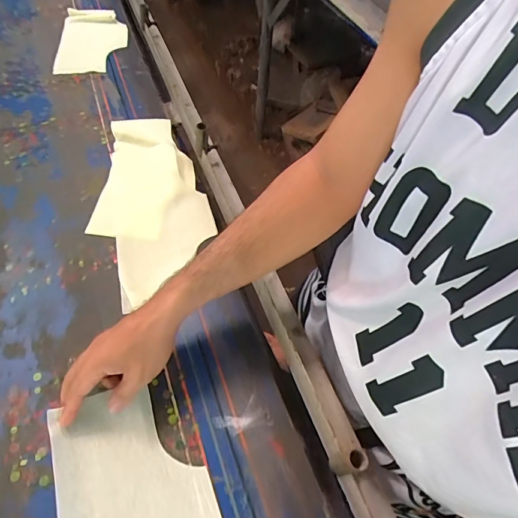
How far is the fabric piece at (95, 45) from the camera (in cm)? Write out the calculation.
Endpoints: (59, 41), (128, 41)
Actual size ≈ 18.5 cm
Apparent size = 128 − 59 = 69 px
Focal length ≈ 400 px
Distance from the camera = focal length × actual size ÷ apparent size = 400 × 18.5 ÷ 69 = 107.2 cm
